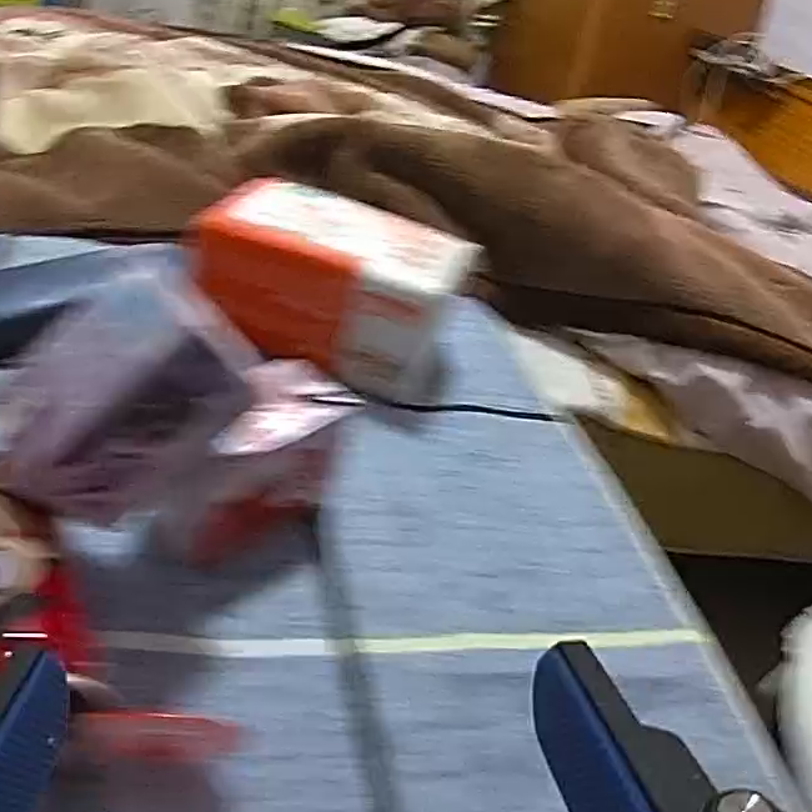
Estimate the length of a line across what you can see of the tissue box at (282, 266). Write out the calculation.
Real span: about 12.7 cm
Endpoints: (192, 233), (436, 324)
Apparent span = sqrt((436 - 192)^2 + (324 - 233)^2) = 260 px
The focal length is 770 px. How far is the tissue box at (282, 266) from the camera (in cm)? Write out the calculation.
Depth = focal length * real span / apparent span = 770 * 12.7 / 260 = 37.6 cm
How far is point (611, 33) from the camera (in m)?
1.73
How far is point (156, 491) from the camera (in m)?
0.24
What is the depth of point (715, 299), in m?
0.68
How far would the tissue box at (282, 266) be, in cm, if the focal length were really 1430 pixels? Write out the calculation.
Depth = focal length * real span / apparent span = 1430 * 12.7 / 260 = 69.8 cm
